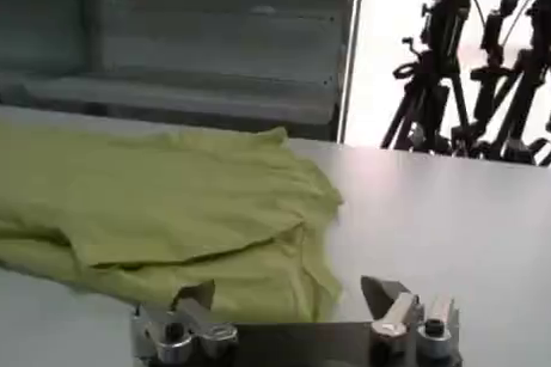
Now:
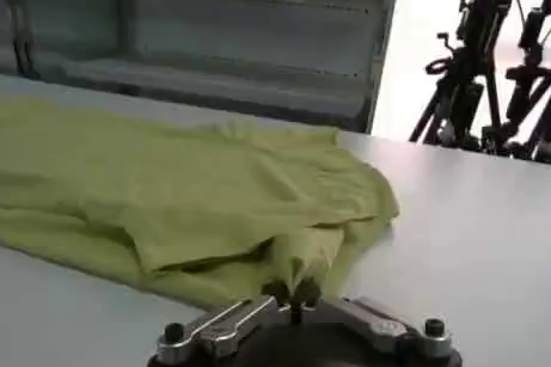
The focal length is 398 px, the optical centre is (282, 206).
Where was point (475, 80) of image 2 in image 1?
[441, 83]
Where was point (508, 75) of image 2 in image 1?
[473, 76]
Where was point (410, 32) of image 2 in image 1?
[376, 38]
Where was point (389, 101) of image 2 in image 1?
[359, 106]
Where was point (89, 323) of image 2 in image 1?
out of view
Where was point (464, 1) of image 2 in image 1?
[426, 6]
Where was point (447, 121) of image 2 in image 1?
[417, 124]
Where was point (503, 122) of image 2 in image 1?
[471, 122]
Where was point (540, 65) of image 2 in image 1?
[503, 65]
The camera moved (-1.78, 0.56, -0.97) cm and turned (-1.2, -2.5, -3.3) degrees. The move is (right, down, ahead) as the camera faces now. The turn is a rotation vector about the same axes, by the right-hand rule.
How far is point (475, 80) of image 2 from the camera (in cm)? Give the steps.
In image 1: (441, 83)
Lens distortion: small
With the camera's turn undone = (441, 83) rotated by (1.2, 2.5, 3.3) degrees = (470, 81)
Parallax in x = 470 - 475 = -5 px, too small to triangulate
Estimated depth ~ 97.1 cm
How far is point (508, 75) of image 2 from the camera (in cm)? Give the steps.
In image 1: (473, 76)
Lens distortion: small
With the camera's turn undone = (473, 76) rotated by (1.2, 2.5, 3.3) degrees = (504, 76)
Parallax in x = 504 - 508 = -4 px, too small to triangulate
Estimated depth ~ 98.5 cm
